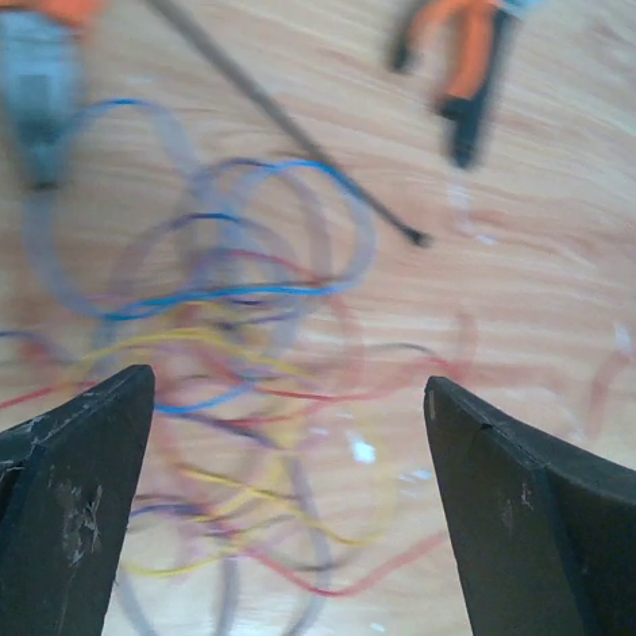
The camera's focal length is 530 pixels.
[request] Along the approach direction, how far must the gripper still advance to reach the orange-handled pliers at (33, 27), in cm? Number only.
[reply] 13.2
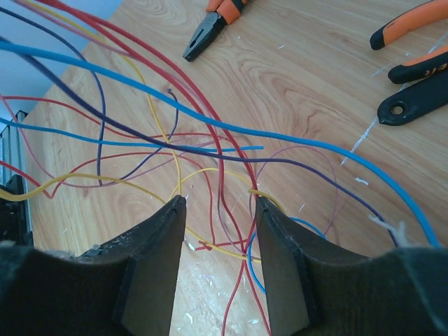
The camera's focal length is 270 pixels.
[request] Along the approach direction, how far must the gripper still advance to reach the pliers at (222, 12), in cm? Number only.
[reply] 27.3
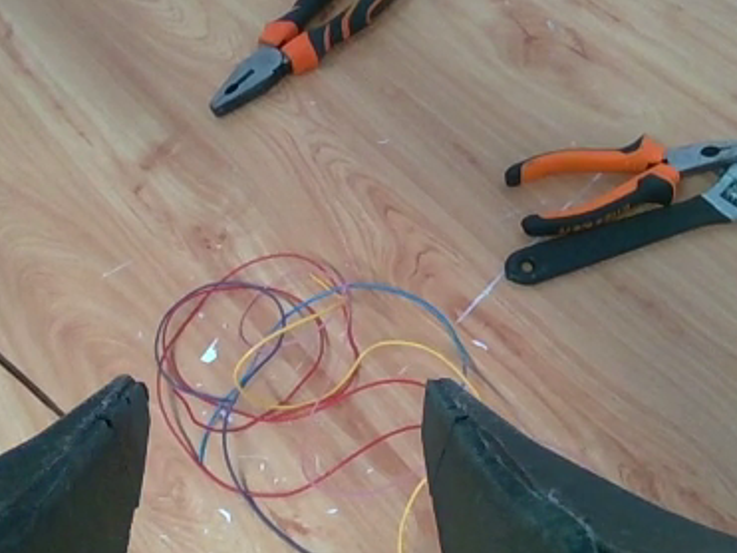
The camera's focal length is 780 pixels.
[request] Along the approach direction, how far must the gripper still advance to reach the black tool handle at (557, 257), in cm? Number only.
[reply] 23.3
